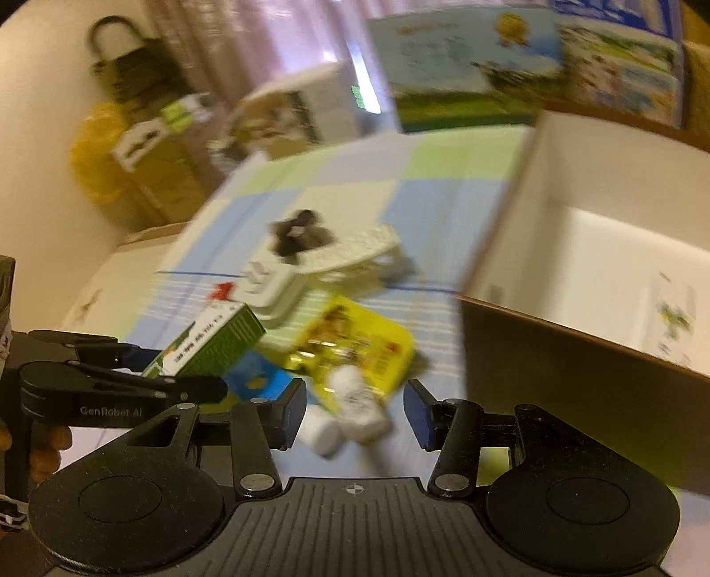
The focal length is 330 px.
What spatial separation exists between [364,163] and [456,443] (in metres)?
0.460

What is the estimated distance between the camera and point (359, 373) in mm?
225

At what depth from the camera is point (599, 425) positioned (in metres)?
0.116

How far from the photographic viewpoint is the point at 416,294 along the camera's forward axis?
281 mm

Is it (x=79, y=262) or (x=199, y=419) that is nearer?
(x=199, y=419)

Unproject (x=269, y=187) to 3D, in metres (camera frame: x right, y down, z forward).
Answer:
(-0.138, -0.194, 0.502)

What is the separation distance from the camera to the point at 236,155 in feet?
3.536

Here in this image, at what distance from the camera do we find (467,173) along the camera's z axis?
372 millimetres

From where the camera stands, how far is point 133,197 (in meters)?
1.206

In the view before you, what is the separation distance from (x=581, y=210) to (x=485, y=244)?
24.0cm

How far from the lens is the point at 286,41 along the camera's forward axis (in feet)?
3.792

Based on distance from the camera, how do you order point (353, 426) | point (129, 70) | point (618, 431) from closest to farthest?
1. point (618, 431)
2. point (353, 426)
3. point (129, 70)

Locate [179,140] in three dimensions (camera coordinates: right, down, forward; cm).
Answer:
(-62.8, -60.1, 96.5)

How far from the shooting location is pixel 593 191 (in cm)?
25.0

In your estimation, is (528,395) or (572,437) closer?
(572,437)

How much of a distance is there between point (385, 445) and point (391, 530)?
0.171 meters

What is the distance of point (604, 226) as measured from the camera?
25.5 centimetres

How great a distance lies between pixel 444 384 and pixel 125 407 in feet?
0.647

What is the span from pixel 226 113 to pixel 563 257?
56.06 inches

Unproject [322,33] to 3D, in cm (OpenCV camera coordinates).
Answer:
(-14.3, -121.2, 109.6)

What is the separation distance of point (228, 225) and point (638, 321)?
518 millimetres

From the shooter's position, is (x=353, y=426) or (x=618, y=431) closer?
(x=618, y=431)

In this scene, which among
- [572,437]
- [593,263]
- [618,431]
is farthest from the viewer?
[593,263]
